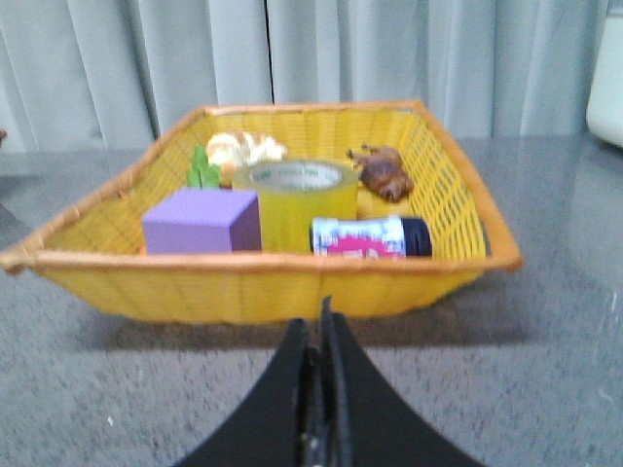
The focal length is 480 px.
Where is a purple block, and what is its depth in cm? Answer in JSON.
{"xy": [201, 222], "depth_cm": 30.0}
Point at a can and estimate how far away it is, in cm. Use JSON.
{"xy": [371, 238], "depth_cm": 31.1}
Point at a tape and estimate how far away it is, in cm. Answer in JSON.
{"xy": [295, 200], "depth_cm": 37.0}
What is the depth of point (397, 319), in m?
0.314
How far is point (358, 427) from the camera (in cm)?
6.9
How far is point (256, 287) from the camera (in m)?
0.271
